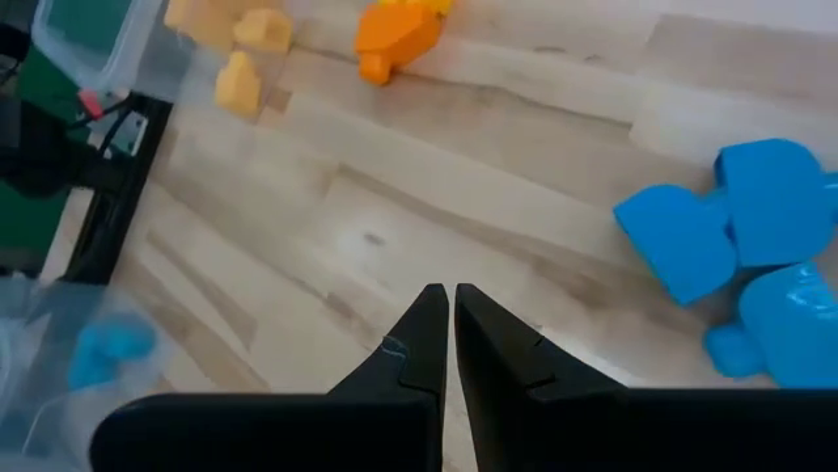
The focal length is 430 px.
Input: In standard pixel coordinates, does the orange block at column 400, row 28 have a smaller x-coordinate than the small blue block at column 673, row 227?
[A] no
[B] yes
Output: B
Input: If the photo is rotated 90 degrees clockwise, which ends up farther right: the orange block at column 400, row 28 or the small blue block at column 673, row 227?
[A] the orange block
[B] the small blue block
Output: A
